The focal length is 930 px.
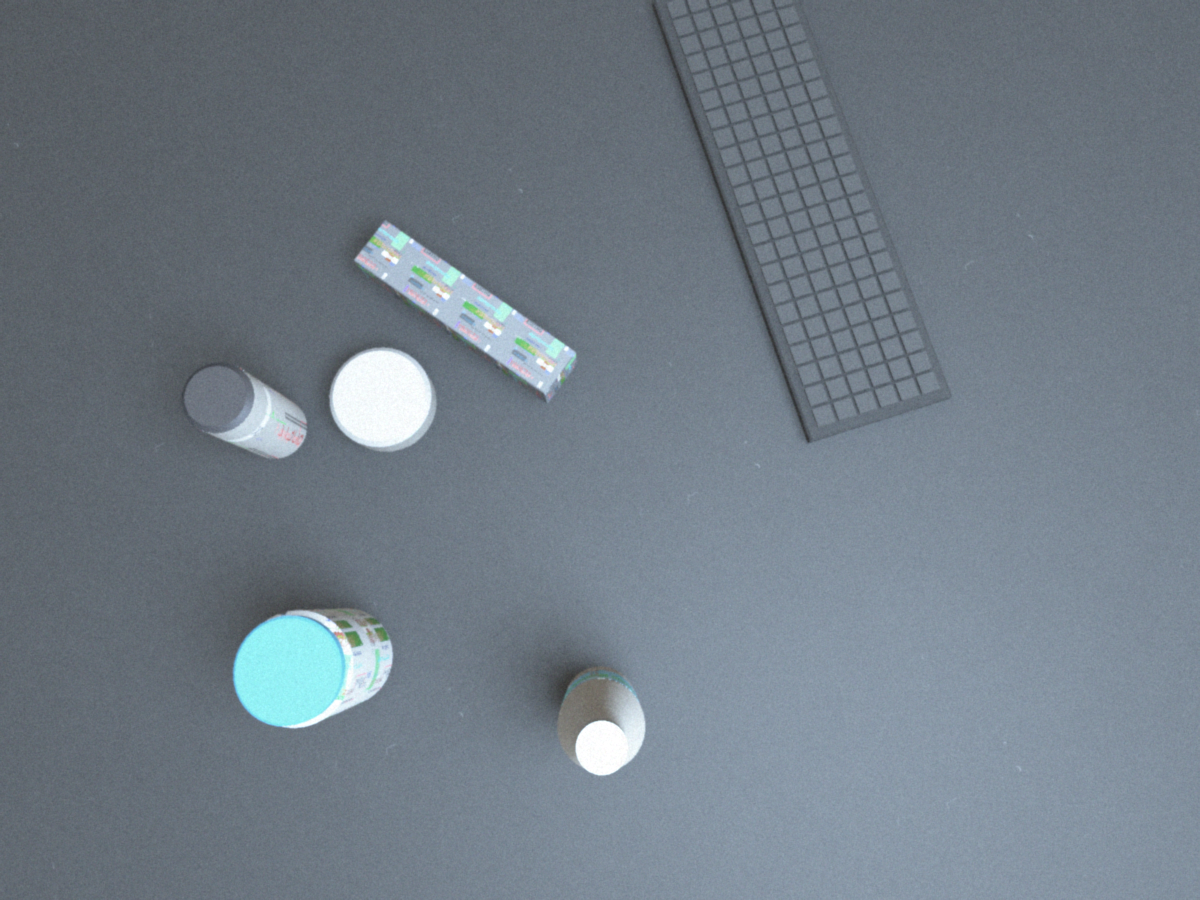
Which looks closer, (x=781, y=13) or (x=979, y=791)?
(x=979, y=791)

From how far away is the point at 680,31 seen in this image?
33.41 inches

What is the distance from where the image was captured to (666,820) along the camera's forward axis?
0.757 m

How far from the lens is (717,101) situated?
0.838 metres

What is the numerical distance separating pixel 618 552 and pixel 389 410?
22.6 cm

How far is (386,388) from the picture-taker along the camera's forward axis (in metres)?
0.777

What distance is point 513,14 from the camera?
2.852ft

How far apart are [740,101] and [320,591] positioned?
570mm

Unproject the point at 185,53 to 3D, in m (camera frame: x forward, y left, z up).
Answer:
(0.862, 0.384, 0.368)

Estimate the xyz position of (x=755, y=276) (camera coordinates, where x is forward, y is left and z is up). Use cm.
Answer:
(81.5, -13.6, 15.2)

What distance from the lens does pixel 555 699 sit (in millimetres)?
772

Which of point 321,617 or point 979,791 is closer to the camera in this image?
point 321,617

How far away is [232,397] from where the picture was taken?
0.674 metres

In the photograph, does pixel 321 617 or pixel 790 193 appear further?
pixel 790 193

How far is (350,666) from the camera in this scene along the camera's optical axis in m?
0.645

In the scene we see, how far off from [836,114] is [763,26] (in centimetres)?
10.6

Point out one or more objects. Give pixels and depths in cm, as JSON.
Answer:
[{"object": "box", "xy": [466, 311], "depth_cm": 78.0}, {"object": "can", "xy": [243, 411], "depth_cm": 67.4}]

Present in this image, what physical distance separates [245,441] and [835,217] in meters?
0.531
